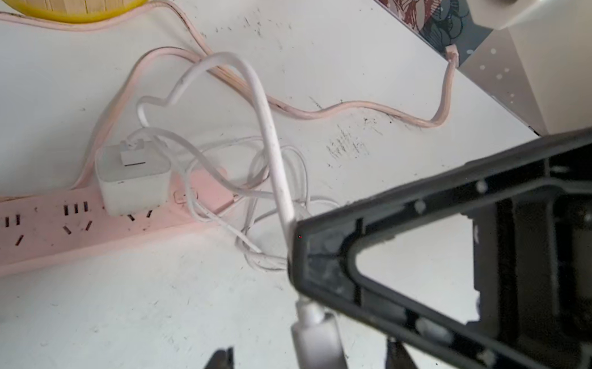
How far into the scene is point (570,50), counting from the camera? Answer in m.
0.113 m
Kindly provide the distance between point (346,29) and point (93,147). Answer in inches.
13.4 in
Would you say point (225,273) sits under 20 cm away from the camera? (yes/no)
No
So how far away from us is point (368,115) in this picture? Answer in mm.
452 mm
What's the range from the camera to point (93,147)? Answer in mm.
333 mm
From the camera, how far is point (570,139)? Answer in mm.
87 mm
